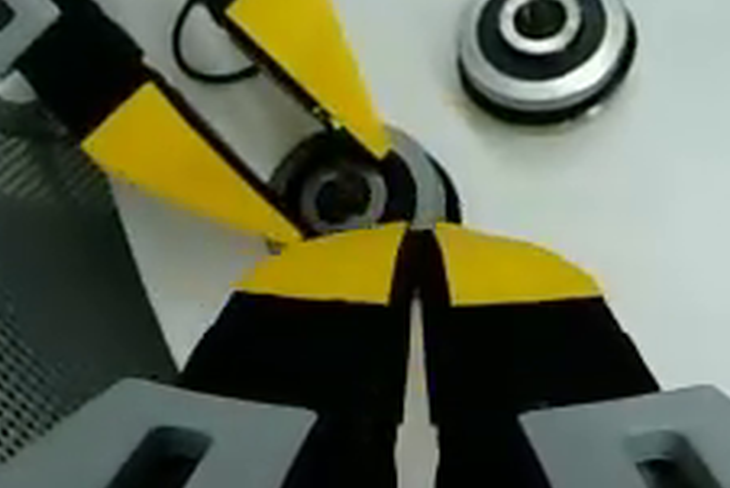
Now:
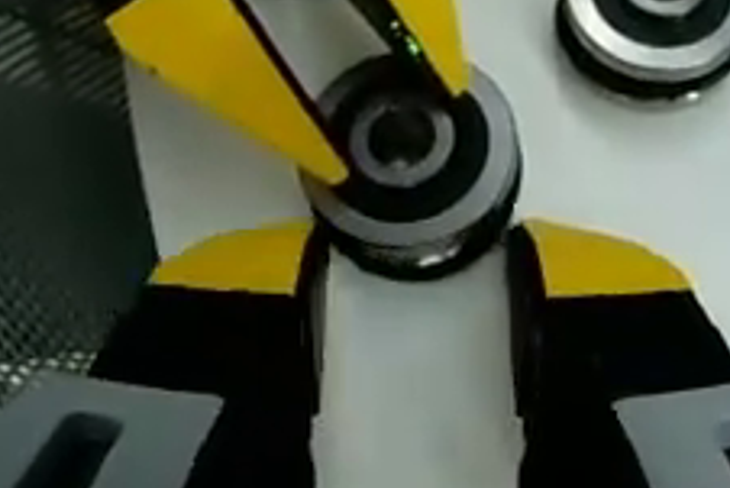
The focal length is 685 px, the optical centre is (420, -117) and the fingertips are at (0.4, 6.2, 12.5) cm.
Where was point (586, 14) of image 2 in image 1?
[477, 64]
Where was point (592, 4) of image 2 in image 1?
[481, 55]
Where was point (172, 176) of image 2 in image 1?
[163, 260]
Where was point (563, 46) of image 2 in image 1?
[466, 91]
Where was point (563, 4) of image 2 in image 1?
[460, 56]
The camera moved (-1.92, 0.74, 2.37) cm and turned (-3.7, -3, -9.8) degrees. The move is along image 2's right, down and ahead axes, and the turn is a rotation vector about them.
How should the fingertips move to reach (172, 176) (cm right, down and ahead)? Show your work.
Match in image 1: (163, 260)
Lens distortion: too large to triangulate
Depth by eye ≈ 14.1 cm
Right of the camera ≈ -5.7 cm
Down from the camera ≈ 6.8 cm
Offset = (right, down, depth) − fingertips = (-5.7, 6.8, 14.1) − (0.4, 6.2, 12.5) = (-6.1, 0.6, 1.6) cm
Would the fingertips close on that exact spot? no
